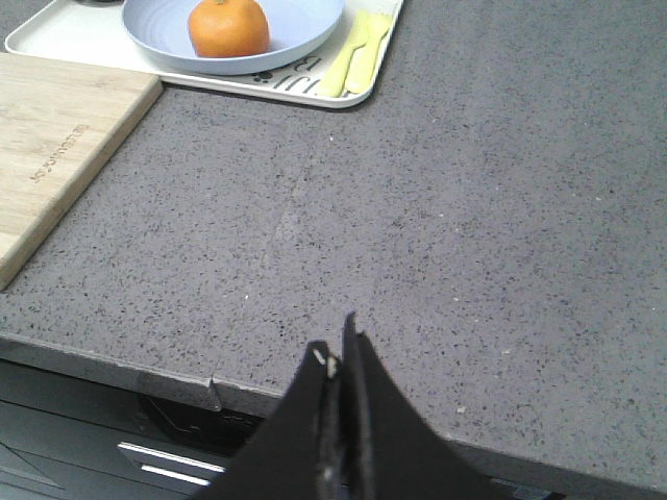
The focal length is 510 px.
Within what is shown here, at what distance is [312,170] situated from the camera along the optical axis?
1.339ft

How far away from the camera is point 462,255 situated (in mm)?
352

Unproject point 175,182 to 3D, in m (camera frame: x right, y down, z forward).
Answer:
(-0.121, -0.043, 0.403)

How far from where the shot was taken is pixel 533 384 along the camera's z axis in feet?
0.956

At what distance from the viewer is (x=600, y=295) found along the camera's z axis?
1.083 feet

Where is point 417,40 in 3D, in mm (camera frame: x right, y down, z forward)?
(91, -207, 540)

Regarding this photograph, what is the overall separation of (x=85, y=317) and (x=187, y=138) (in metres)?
0.178

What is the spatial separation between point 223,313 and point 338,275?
0.256ft

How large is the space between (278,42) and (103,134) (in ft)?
0.697

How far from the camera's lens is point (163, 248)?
361 mm

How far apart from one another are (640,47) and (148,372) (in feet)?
1.798

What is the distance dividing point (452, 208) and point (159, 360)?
8.92 inches

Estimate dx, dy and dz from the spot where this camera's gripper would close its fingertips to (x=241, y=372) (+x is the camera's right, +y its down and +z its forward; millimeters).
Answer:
(-55, 46, 182)

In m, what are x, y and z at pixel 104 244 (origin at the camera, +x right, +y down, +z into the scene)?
(-0.159, 0.004, 0.365)

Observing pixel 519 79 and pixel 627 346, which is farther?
pixel 519 79

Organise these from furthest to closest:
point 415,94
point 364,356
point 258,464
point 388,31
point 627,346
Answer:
1. point 388,31
2. point 415,94
3. point 627,346
4. point 364,356
5. point 258,464

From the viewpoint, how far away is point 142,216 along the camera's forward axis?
382 millimetres

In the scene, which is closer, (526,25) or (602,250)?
(602,250)

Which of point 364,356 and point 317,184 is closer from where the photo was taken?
point 364,356

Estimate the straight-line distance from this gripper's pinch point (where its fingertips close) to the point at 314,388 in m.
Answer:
0.028

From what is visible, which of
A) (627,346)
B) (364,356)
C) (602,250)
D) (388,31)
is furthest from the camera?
(388,31)

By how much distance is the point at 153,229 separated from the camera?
372 millimetres

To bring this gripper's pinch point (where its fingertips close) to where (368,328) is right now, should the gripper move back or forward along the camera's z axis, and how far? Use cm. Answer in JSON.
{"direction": "forward", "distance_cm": 19.9}

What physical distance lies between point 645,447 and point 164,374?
26.4cm

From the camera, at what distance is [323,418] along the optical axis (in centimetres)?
8.3

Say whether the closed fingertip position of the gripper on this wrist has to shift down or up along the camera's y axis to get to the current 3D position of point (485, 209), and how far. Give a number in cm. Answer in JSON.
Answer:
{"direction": "up", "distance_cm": 5.3}

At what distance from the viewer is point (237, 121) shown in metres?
0.451
